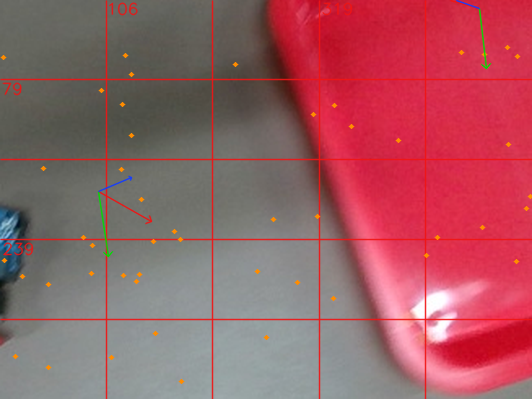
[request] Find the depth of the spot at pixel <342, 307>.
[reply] In camera coordinates, the spot at pixel <342, 307> has a depth of 37.6 centimeters.
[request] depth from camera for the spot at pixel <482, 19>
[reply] In camera coordinates, the spot at pixel <482, 19> has a depth of 41.1 centimeters.
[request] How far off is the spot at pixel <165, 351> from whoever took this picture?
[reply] The distance between the camera and the spot at pixel <165, 351> comes out to 36.3 centimeters.
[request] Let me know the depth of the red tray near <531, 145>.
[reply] The distance from the camera to the red tray near <531, 145> is 40.0 centimeters.
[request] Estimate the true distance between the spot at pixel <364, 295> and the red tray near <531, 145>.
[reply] Measured in 3D, the distance from the spot at pixel <364, 295> to the red tray near <531, 145> is 13.4 centimeters.
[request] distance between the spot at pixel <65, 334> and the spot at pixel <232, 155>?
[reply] Taking depth into account, the spot at pixel <65, 334> and the spot at pixel <232, 155> are 14.6 centimeters apart.
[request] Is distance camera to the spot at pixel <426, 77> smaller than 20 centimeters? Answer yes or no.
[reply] no
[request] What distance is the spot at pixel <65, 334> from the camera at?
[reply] Measured from the camera, the spot at pixel <65, 334> is 36.0 centimeters away.
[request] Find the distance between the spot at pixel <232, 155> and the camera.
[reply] In camera coordinates, the spot at pixel <232, 155> has a depth of 38.6 centimeters.
